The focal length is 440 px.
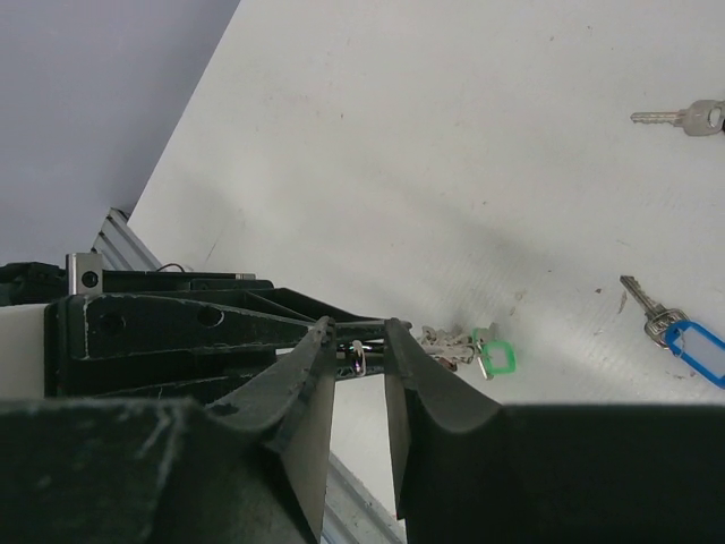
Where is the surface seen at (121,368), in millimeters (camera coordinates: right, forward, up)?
(-84, 151, -32)

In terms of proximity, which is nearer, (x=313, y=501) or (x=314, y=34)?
(x=313, y=501)

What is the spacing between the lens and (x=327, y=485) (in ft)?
1.264

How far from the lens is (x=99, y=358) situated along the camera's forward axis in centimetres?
14.3

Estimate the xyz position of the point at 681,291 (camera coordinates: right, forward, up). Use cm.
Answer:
(20.2, 27.7, -1.1)

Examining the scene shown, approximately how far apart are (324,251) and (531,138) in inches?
8.43

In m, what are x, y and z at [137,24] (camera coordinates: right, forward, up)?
(-0.312, 0.600, 0.345)

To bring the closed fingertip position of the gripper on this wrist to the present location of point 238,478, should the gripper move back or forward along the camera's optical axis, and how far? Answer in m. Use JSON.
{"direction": "back", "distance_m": 0.102}

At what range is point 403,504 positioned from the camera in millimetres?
86

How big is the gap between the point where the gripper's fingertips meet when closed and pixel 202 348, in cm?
6.0

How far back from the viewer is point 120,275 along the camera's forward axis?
0.182 m

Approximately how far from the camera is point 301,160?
48.6cm

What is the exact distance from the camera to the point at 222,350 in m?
0.164

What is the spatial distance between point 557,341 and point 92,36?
66.4 centimetres

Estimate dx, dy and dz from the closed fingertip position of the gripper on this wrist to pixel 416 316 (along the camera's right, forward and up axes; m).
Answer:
(0.045, 0.224, -0.018)

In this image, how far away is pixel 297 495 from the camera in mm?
67

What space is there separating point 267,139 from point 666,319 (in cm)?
43.7

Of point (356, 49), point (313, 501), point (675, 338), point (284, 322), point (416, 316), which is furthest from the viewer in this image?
point (356, 49)

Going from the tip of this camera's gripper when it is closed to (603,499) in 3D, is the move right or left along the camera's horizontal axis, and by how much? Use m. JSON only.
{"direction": "right", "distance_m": 0.018}

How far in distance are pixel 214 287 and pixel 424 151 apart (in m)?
0.265

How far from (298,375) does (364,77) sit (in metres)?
0.433

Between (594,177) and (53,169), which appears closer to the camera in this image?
(594,177)

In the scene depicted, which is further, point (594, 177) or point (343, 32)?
point (343, 32)

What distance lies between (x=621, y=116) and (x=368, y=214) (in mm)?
218

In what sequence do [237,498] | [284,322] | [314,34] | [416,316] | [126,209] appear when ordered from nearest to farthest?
1. [237,498]
2. [284,322]
3. [416,316]
4. [314,34]
5. [126,209]

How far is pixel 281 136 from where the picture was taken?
51.3 cm

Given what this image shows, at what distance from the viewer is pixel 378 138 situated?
434mm
